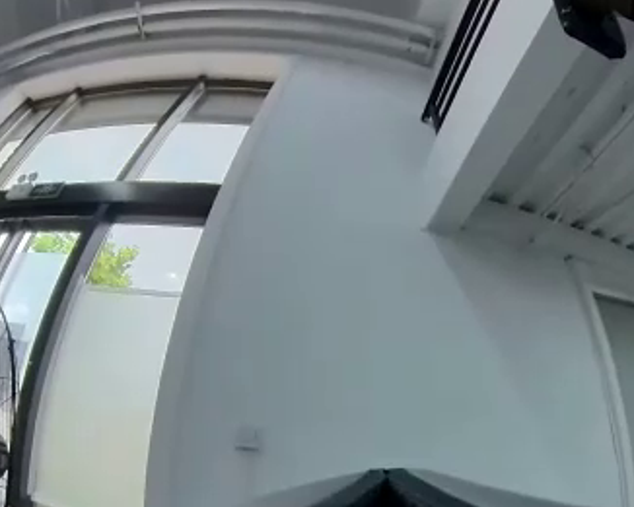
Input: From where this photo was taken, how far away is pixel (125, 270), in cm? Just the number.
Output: 174.5
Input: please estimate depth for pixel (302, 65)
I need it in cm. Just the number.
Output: 287.0
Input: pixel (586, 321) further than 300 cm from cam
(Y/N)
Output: N
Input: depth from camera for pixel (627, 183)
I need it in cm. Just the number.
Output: 129.9
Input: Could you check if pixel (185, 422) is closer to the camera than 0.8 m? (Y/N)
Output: N
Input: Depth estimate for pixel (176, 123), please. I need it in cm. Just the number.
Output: 276.3
